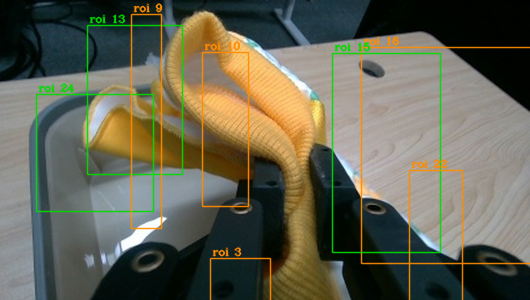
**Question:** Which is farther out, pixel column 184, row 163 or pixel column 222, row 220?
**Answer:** Pixel column 184, row 163 is further.

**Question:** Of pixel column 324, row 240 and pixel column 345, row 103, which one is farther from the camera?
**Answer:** My answer is pixel column 345, row 103.

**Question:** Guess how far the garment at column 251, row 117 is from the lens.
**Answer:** The garment at column 251, row 117 sits about 9.6 cm away.

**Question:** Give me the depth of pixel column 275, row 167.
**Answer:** Around 9.0 cm.

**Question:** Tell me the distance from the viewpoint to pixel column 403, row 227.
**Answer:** Approximately 6.3 cm.

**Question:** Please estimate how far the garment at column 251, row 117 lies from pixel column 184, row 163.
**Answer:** Estimated: 6.3 cm.

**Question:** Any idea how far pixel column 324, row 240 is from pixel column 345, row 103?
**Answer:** About 35.3 cm, straight-line.

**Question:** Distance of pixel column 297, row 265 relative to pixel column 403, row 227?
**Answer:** approx 3.1 cm

